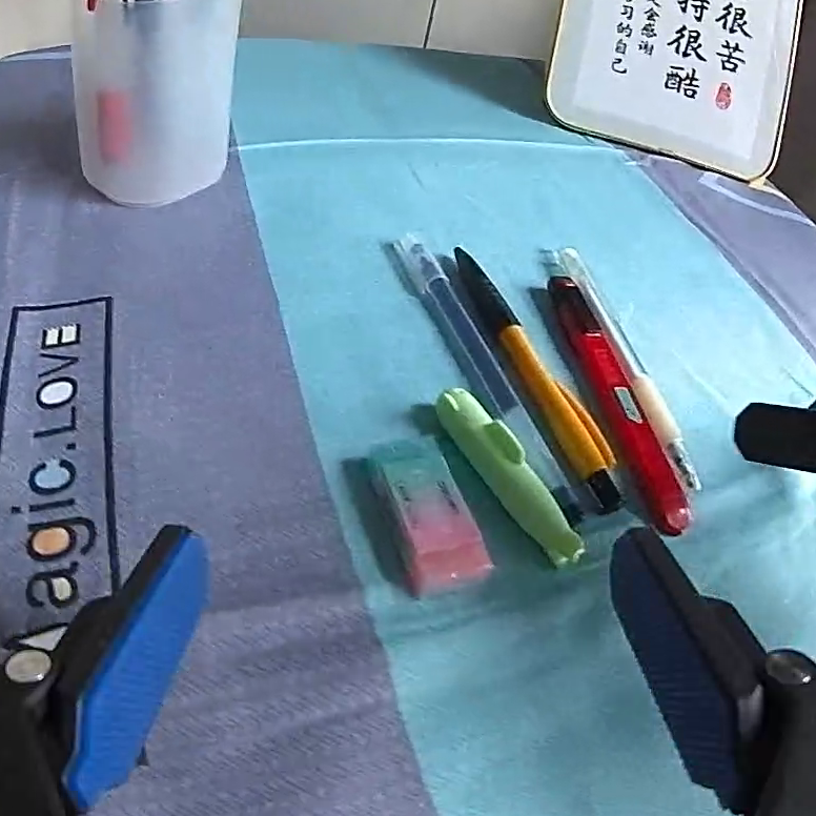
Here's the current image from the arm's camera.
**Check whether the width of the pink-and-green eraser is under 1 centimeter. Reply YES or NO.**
NO

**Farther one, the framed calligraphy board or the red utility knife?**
framed calligraphy board

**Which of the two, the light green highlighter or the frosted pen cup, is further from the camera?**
frosted pen cup

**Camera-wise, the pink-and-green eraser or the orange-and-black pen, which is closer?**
pink-and-green eraser

